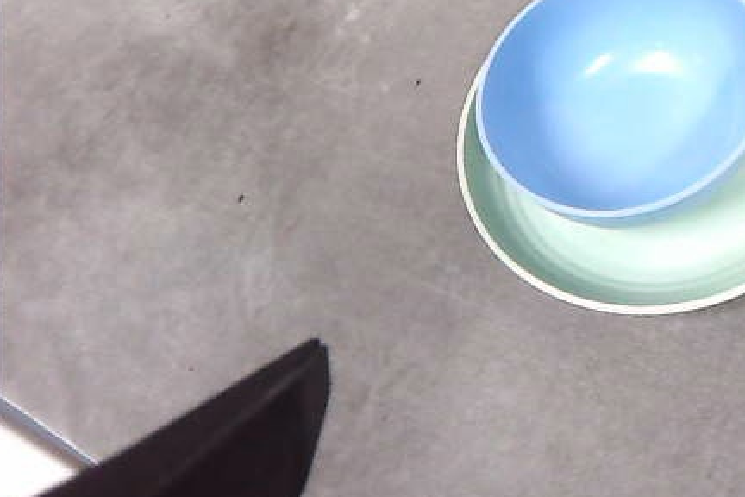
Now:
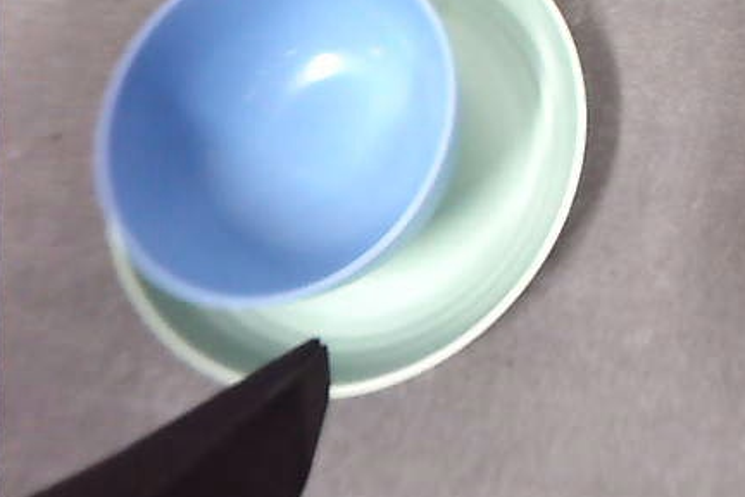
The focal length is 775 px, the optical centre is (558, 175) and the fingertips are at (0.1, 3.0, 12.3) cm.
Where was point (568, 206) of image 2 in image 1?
out of view
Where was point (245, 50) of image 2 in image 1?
[596, 38]
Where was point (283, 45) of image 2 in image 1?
[626, 40]
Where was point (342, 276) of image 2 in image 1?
[631, 213]
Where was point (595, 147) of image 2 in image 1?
out of view
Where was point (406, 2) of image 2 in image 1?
[744, 20]
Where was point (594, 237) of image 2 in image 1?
out of view
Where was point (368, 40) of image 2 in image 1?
[696, 48]
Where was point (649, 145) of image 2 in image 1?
out of view
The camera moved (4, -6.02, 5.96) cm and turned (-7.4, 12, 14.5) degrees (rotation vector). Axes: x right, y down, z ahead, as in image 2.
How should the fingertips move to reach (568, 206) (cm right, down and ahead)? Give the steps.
Match in image 1: out of view, so can't triangulate
Estimated depth ≈ 28.3 cm
Right of the camera = (x − centre x) × depth / focal length = (568 − 558) × 28.3 / 775 = 0.4 cm
Down from the camera = (y − centre y) × depth / focal length = (206 − 175) × 28.3 / 775 = 1.1 cm
From the fingertips = (right, down, depth) − fingertips = (0.4, 1.1, 28.3) − (0.1, 3.0, 12.3) = (0.3, -1.9, 16.0) cm
Is that point where the fingertips would close? no
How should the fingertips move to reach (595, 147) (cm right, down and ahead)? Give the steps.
Match in image 1: out of view, so can't triangulate
Estimated depth ≈ 31.6 cm
Right of the camera = (x − centre x) × depth / focal length = (595 − 558) × 31.6 / 775 = 1.5 cm
Down from the camera = (y − centre y) × depth / focal length = (147 − 175) × 31.6 / 775 = -1.1 cm
From the fingertips = (right, down, depth) − fingertips = (1.5, -1.1, 31.6) − (0.1, 3.0, 12.3) = (1.4, -4.1, 19.3) cm
Is that point where the fingertips would close? no
